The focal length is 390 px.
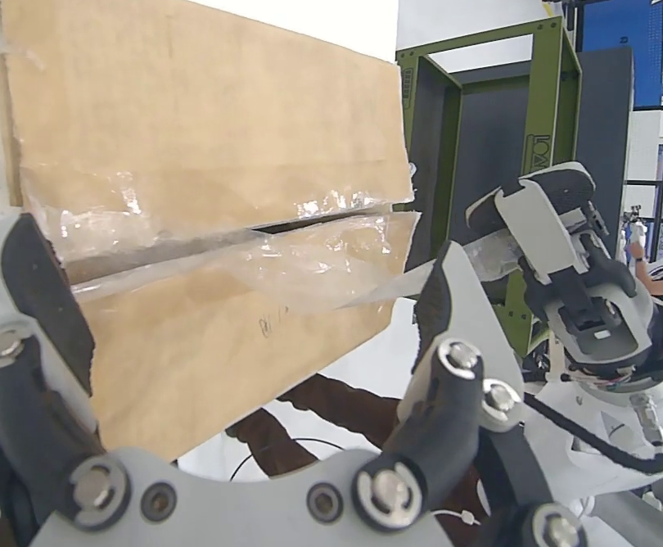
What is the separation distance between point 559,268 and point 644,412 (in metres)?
0.140

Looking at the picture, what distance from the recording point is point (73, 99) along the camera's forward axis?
0.129 metres

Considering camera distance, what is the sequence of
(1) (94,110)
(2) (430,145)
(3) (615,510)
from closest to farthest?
(1) (94,110), (3) (615,510), (2) (430,145)

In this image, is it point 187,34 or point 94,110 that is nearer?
point 94,110

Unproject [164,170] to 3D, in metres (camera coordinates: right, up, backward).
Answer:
(-0.076, 0.047, -0.167)

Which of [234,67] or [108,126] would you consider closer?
[108,126]

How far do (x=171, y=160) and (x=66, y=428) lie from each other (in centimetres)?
13.6

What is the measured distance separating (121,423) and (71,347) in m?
0.114

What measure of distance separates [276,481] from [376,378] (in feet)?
7.271

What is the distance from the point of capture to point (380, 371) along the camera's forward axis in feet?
7.300

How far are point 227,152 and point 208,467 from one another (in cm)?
84.7

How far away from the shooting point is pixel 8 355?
0.217ft

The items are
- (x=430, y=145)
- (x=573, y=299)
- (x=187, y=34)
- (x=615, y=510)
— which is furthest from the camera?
(x=430, y=145)

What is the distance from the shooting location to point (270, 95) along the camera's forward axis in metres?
0.218

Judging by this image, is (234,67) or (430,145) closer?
(234,67)

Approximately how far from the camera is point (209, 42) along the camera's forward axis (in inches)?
7.05

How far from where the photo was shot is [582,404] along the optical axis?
1.067 ft

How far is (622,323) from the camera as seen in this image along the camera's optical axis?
9.27 inches

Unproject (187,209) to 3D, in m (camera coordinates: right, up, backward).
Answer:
(-0.069, 0.031, -0.180)

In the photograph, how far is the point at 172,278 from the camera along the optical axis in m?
0.182

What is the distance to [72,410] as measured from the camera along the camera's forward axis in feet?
0.240

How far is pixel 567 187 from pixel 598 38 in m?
5.765

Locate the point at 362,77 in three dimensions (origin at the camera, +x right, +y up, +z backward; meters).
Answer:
(0.025, 0.150, -0.295)
